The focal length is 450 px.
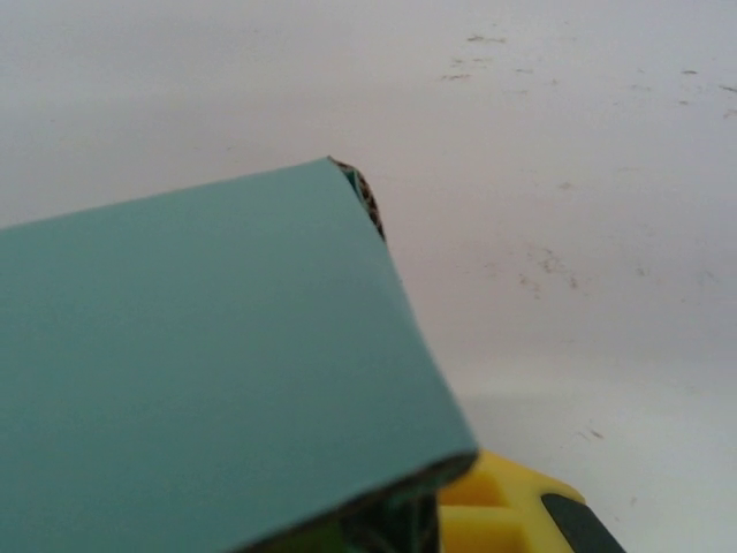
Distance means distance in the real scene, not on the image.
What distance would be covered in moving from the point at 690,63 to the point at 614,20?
0.05 meters

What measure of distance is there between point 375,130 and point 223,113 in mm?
79

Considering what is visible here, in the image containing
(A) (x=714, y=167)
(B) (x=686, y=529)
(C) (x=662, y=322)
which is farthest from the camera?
(A) (x=714, y=167)

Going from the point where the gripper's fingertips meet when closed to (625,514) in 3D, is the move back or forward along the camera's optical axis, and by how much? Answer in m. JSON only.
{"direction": "forward", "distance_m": 0.093}

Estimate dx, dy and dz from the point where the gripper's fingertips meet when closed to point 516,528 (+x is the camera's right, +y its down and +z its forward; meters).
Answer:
(0.018, -0.003, -0.036)

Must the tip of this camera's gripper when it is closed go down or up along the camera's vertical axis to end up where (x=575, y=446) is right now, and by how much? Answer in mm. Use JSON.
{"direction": "down", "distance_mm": 38}

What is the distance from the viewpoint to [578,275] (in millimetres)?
216

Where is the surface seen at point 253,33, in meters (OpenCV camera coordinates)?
(-0.065, -0.134, 0.248)

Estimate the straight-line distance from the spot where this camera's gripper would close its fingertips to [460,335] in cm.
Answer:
11.8

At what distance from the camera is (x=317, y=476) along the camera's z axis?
0.174ft

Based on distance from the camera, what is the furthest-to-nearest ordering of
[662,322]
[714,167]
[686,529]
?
[714,167] → [662,322] → [686,529]

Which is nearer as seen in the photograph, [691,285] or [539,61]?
[691,285]

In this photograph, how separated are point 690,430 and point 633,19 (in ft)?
0.75

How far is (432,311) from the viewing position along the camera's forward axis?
208 millimetres

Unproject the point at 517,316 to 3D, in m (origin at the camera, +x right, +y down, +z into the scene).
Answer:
(0.068, 0.019, 0.209)

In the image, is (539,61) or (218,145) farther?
(539,61)

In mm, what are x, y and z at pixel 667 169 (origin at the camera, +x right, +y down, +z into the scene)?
(156, -56, 234)

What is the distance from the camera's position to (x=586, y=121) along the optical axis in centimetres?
24.1

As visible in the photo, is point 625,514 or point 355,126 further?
point 355,126

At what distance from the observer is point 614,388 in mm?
201

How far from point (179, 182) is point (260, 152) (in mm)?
43

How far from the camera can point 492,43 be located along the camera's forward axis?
0.25 metres

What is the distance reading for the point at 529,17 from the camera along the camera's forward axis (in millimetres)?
260

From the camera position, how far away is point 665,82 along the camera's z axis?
0.822 ft

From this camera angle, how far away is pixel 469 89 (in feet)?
0.80

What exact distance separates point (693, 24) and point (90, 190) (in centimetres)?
34.7

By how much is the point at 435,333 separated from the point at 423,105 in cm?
12.2
